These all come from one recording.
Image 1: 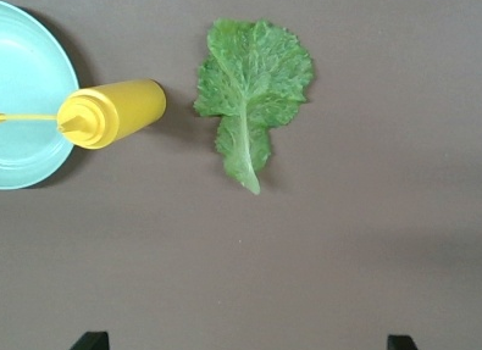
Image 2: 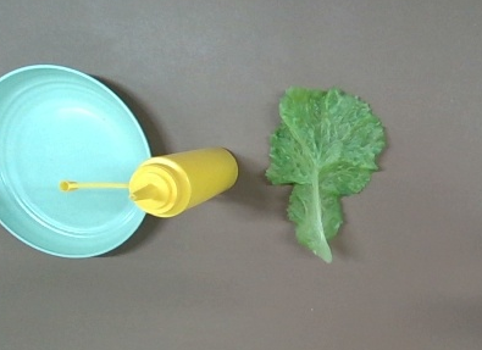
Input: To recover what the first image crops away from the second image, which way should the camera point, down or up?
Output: up
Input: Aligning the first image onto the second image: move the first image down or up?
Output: down
